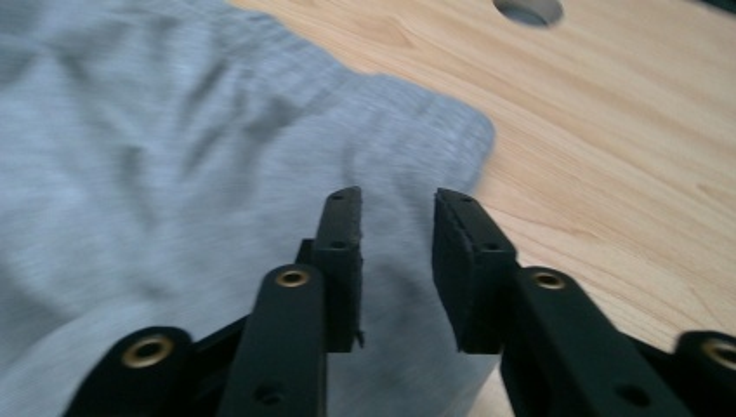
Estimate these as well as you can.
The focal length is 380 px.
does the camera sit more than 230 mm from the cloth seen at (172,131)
No.
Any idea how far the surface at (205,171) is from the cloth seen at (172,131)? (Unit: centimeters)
2.6 cm.
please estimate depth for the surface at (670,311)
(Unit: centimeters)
16.2 cm.
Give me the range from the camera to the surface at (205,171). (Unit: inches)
6.5 in.
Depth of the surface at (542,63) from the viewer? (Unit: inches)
9.0 in.
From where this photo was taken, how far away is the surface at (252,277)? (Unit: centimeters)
15.1 cm.
